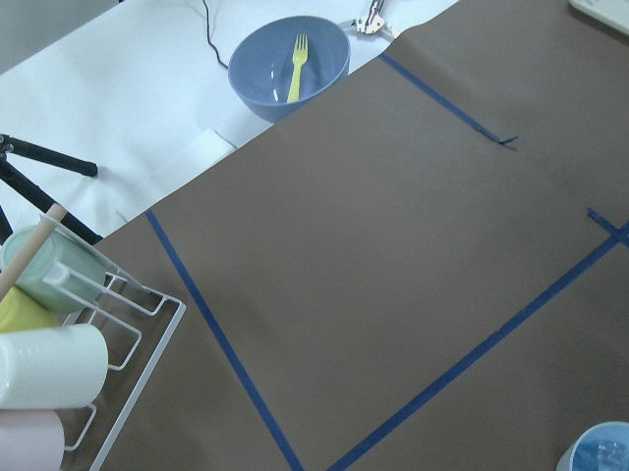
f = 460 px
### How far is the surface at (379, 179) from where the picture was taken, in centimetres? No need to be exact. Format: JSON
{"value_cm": 57}

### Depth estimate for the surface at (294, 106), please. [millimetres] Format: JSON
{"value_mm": 659}

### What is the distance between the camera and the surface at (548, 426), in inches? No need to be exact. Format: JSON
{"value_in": 16}

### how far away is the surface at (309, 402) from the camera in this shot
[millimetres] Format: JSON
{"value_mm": 456}

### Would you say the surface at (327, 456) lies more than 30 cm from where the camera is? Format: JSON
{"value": true}

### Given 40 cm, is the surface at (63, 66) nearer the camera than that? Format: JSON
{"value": false}

